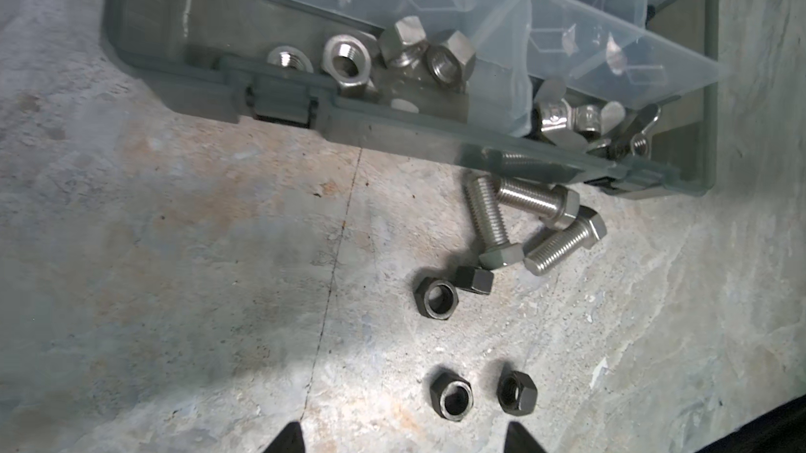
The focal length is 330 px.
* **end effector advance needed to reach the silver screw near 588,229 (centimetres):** 12.0
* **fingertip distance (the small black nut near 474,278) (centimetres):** 9.5
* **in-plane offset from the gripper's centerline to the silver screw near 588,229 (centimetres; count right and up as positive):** (11.4, 0.8)
